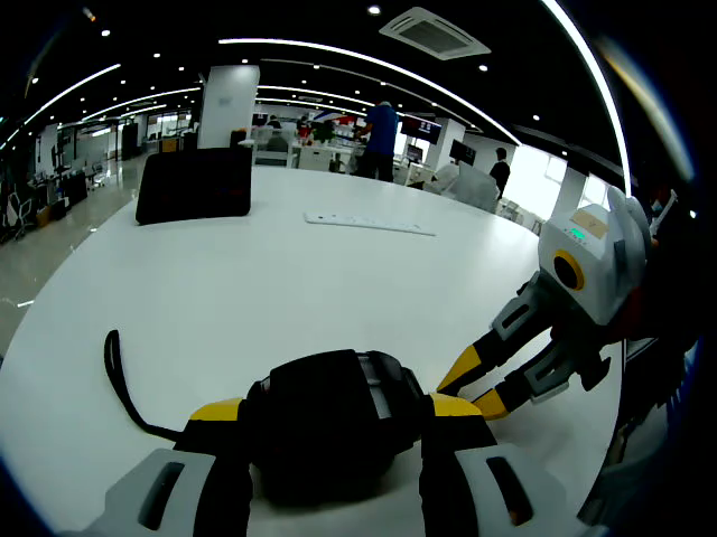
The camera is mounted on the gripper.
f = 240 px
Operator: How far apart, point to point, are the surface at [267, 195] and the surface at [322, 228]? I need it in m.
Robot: 0.217m
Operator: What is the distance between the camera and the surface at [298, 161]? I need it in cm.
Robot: 271.8cm
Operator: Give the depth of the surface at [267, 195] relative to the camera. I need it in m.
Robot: 0.515m
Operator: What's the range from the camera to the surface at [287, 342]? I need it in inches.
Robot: 7.6in
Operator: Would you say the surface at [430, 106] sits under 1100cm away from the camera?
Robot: yes
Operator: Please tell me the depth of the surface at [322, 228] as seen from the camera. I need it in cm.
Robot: 40.4cm
